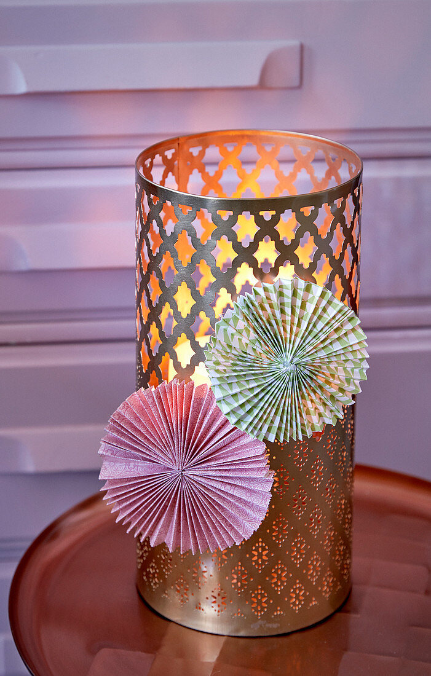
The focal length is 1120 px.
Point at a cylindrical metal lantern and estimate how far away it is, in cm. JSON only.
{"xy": [180, 306], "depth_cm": 62.9}
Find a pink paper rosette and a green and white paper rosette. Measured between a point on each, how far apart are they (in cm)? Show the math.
Pink paper rosette: pixel (184, 470), depth ≈ 60.4 cm
Green and white paper rosette: pixel (286, 359), depth ≈ 58.2 cm
Gap in the image plane ≈ 8.1 cm
Depth gap = 60.4 − 58.2 = 2.2 cm
Total distance = √(gap in the image plane² + depth gap²) = √(8.1² + 2.2²) = 8.4 cm
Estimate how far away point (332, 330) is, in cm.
58.4
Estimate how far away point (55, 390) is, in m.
0.842
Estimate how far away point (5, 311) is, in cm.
82.1
